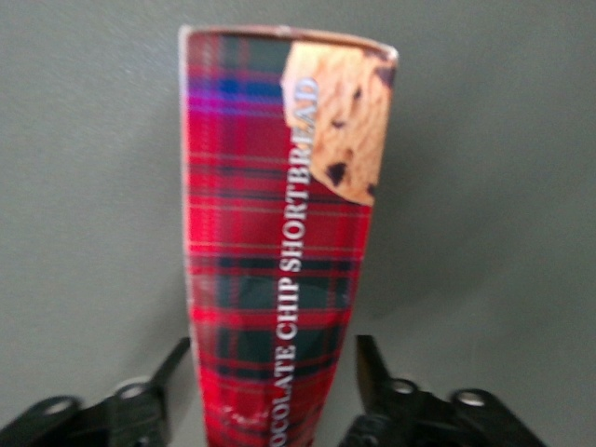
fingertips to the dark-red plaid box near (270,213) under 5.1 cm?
No

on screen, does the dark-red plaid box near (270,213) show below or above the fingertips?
Above

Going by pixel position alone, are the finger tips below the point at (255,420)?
No

